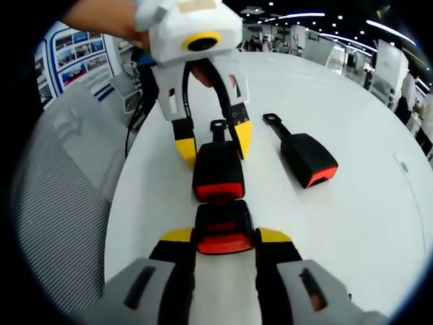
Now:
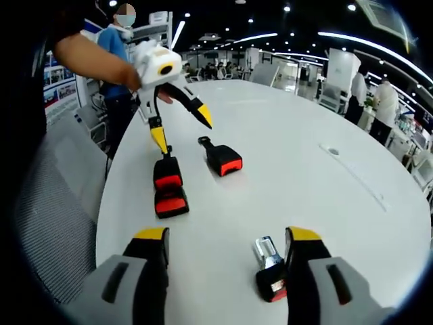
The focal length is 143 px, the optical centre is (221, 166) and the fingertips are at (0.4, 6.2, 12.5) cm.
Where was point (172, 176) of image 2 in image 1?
[226, 183]
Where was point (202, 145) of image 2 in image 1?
[271, 128]
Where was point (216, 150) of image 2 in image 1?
[297, 143]
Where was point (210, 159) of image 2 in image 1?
[289, 155]
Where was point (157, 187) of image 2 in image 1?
[200, 197]
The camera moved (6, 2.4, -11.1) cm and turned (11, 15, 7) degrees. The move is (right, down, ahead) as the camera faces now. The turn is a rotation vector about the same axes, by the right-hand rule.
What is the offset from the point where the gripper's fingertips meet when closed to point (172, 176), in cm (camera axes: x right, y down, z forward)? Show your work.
Match in image 1: (226, 183)
Lens distortion: small
Without the rotation = (226, 183) rotated by (-11, -15, -7) degrees = (191, 214)
Shift in y = 214 - 176 = 38 px
Pixels from centre = 214 - 166 = 48 px
Depth = (focal length * move down - pixels from centre * move ahead) / shift = (143 * 2.4 - 48 * (-11.1)) / 38 = (343.2 - (-532.8)) / 38 = 876 / 38 = 23.1 cm
Right of the camera ≈ -8.2 cm
Down from the camera ≈ 1.7 cm
Offset = (right, down, depth) - fingertips = (-8.2, 1.7, 23.1) - (0.4, 6.2, 12.5) = (-8.6, -4.5, 10.6) cm
Between the fingers? no
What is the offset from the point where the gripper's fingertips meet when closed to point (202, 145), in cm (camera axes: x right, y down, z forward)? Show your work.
Match in image 1: (271, 128)
Lens distortion: small
Without the rotation = (271, 128) rotated by (-11, -15, -7) degrees = (228, 154)
Shift in x = 228 - 202 = 26 px
Pixels from centre = 228 - 221 = 7 px
Depth = (focal length * move right - pixels from centre * move ahead) / shift = (143 * 6 - 7 * (-11.1)) / 26 = (858 - (-77.7)) / 26 = 935.7 / 26 = 36.0 cm
Right of the camera ≈ -4.9 cm
Down from the camera ≈ -5.1 cm
Offset = (right, down, depth) - fingertips = (-4.9, -5.1, 36.0) - (0.4, 6.2, 12.5) = (-5.3, -11.3, 23.5) cm
Between the fingers? no
